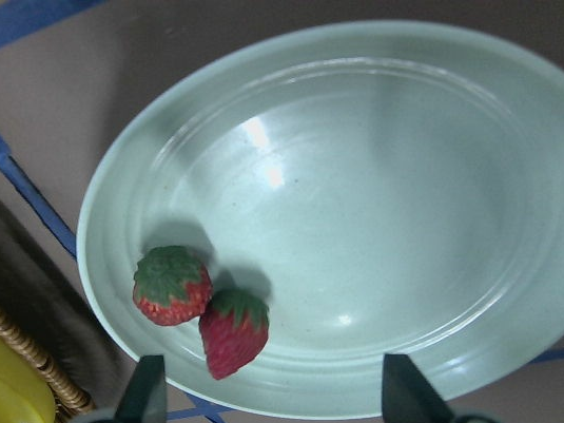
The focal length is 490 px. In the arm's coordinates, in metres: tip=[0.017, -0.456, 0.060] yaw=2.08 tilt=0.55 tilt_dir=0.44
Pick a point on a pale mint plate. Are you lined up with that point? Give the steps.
Pale mint plate: at (365, 174)
Going straight down, the gripper lands at: (274, 250)
Error right in the picture ≈ 0.031 m
Error up in the picture ≈ 0.038 m
Picture right, in the arm's axes = (cos(yaw), sin(yaw)) = (cos(2.08), sin(2.08)) = (-0.487, 0.873)
Picture up, in the arm's axes = (-sin(yaw), cos(yaw)) = (-0.873, -0.487)
Move = error right × picture right + error up × picture up = 0.031 × (-0.487, 0.873) + 0.038 × (-0.873, -0.487) = (-0.048, 0.009) m
New position = tip + move = (0.017, -0.456) + (-0.048, 0.009) = (-0.031, -0.447) m
Distance to move = √((-0.048)² + 0.009²) = 0.049 m
Lined up (within 0.02 m)? 0.049 ≥ 0.02, so no
